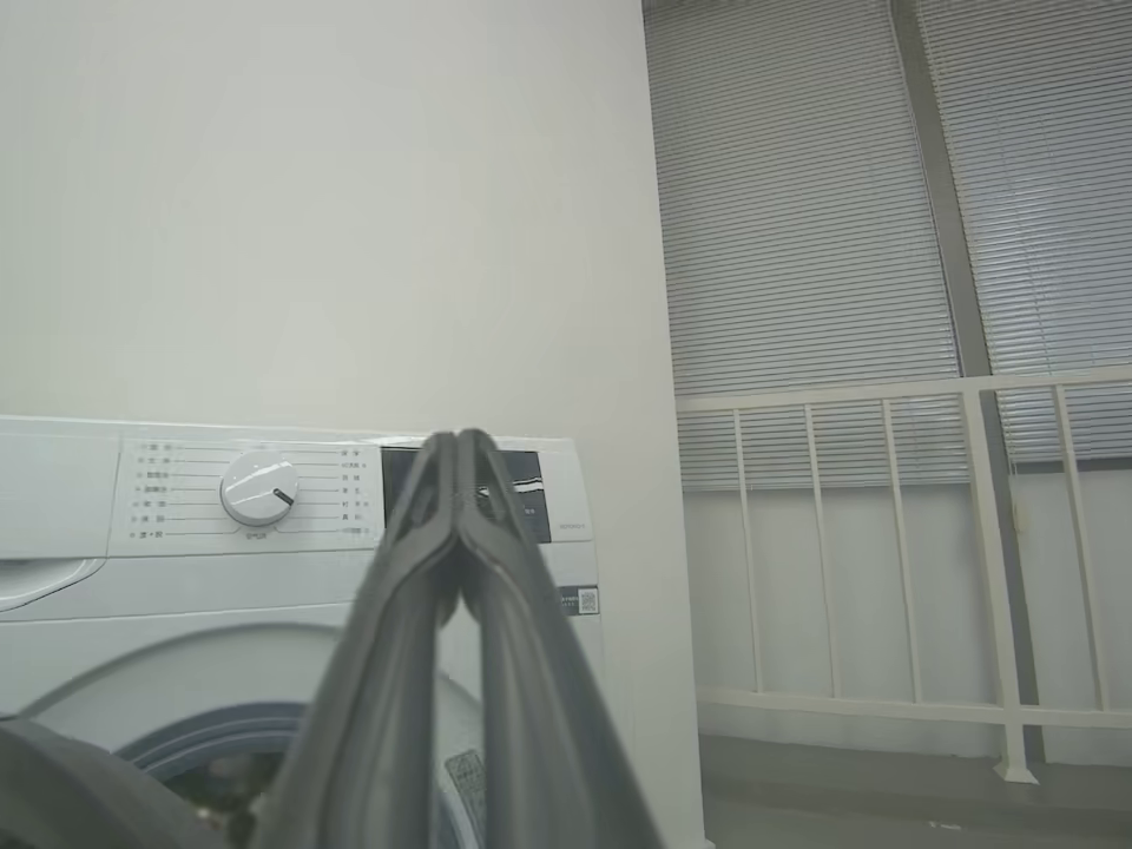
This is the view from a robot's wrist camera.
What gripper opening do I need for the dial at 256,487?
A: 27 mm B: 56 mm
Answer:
B
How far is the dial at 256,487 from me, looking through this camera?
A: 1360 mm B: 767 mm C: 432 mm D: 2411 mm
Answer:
C
